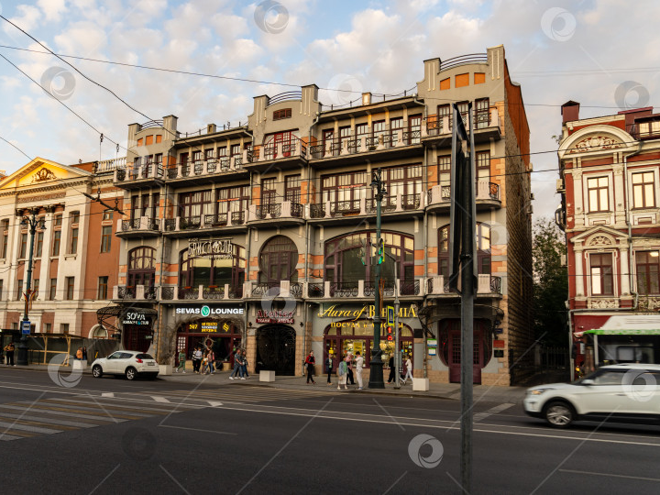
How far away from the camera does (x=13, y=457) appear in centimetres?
852

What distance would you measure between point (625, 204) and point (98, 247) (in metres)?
37.0

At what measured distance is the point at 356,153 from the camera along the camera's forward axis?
32934 mm

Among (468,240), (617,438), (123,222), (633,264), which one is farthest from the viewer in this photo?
(123,222)

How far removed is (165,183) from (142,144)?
4.78m

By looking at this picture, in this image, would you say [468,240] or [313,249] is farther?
[313,249]

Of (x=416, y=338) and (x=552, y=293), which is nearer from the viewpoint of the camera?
(x=416, y=338)

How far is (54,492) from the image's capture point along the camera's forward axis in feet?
22.2

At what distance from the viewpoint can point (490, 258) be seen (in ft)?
95.9

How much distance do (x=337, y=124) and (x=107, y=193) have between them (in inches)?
808

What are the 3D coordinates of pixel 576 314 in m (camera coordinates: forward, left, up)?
(27.82, -12.66, -3.46)

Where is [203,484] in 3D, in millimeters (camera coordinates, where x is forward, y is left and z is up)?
(7202, 1688, -3150)

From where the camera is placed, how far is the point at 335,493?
6856 millimetres

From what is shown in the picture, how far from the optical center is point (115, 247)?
42560 millimetres

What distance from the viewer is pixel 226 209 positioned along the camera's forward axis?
3867 cm

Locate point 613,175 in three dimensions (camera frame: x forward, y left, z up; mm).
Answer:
(27897, -14631, 3714)

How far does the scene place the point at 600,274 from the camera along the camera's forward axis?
27.7 metres

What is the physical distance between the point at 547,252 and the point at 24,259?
47.0 m

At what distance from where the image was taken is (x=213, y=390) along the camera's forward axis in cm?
2199

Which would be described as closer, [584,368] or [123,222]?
[584,368]

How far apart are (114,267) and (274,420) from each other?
33.2 meters

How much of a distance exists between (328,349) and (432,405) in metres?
14.9

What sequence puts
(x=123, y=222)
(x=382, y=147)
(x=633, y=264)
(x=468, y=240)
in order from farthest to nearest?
(x=123, y=222), (x=382, y=147), (x=633, y=264), (x=468, y=240)
